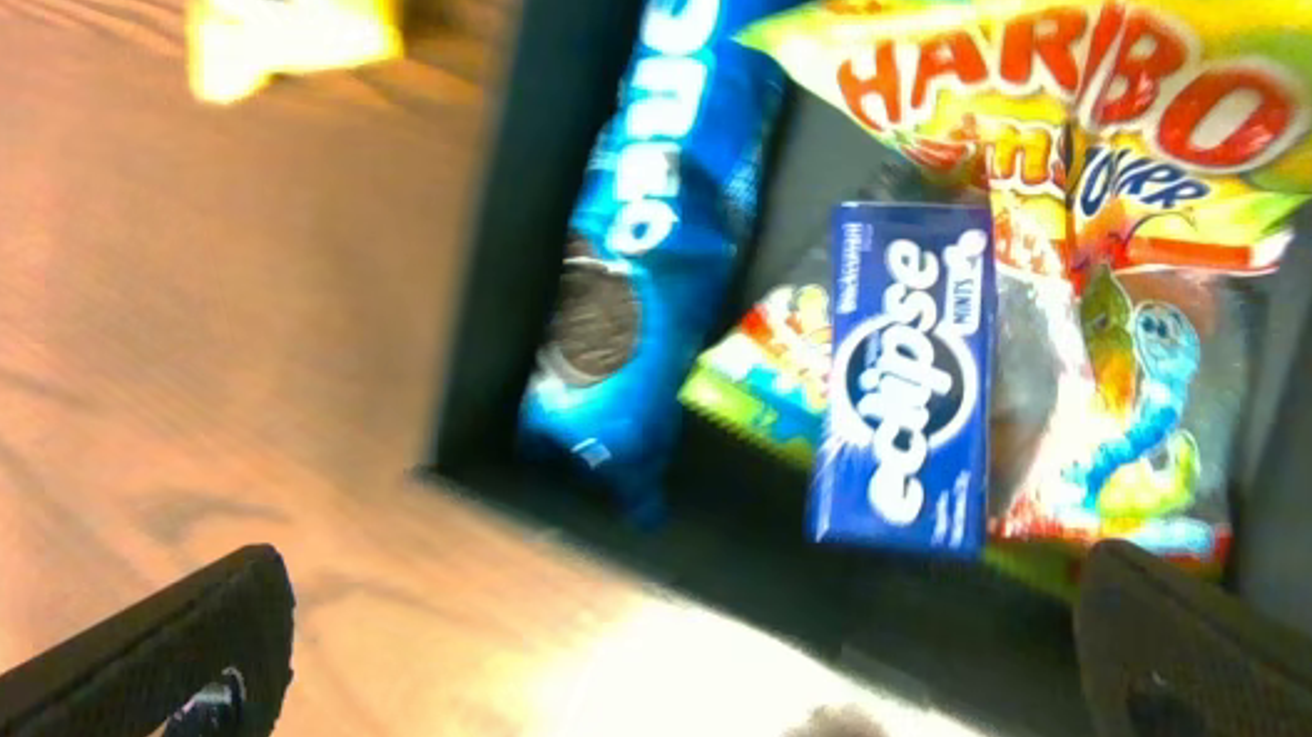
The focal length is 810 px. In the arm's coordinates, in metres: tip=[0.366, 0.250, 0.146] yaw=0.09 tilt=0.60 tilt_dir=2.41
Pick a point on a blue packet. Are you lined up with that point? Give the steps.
Blue packet: at (663, 217)
Going straight down, the gripper lands at: (854, 469)
Offset right in the image: about -0.053 m
Offset up in the image: about 0.059 m
Image right, in the arm's axes = (cos(yaw), sin(yaw)) = (cos(0.09), sin(0.09)) = (0.996, 0.090)
Image up, in the arm's axes = (-sin(yaw), cos(yaw)) = (-0.090, 0.996)
Move = offset right * image right + offset up * image up = -0.053 * (0.996, 0.090) + 0.059 * (-0.090, 0.996) = (-0.058, 0.054) m
Target = tip + move = (0.366, 0.250) + (-0.058, 0.054) = (0.308, 0.304) m
Length of the move = sqrt((-0.058)^2 + 0.054^2) = 0.079 m
Lined up (within 0.02 m)? 0.079 >= 0.02, so no
